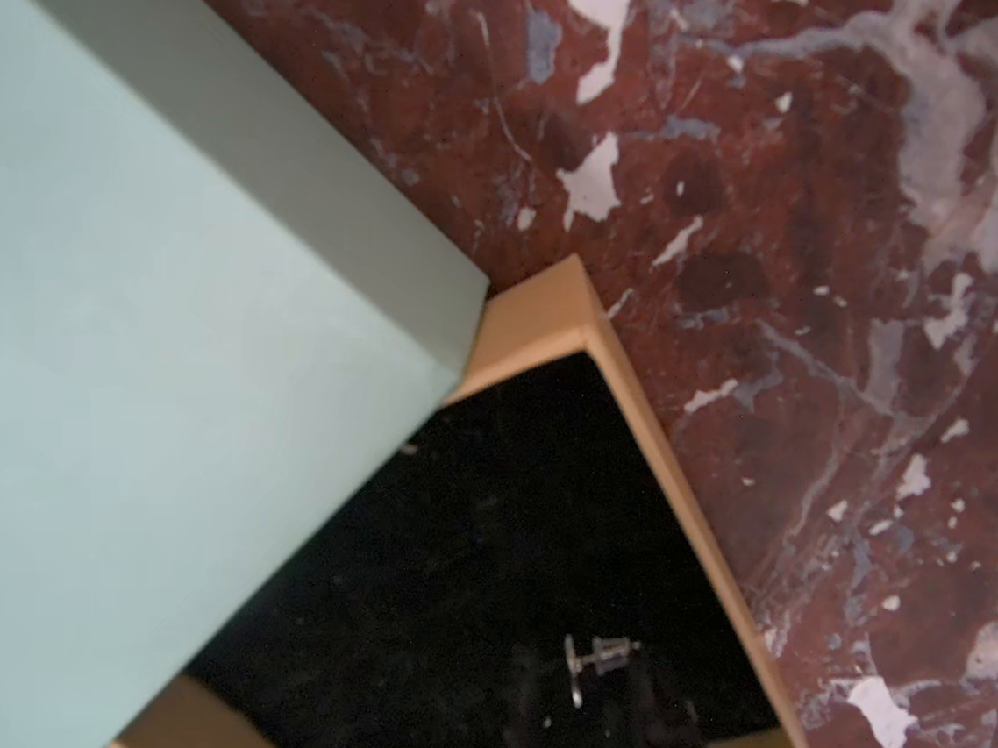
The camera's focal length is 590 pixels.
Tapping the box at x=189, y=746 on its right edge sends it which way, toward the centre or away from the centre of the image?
away from the centre
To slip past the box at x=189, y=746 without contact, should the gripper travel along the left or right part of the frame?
right
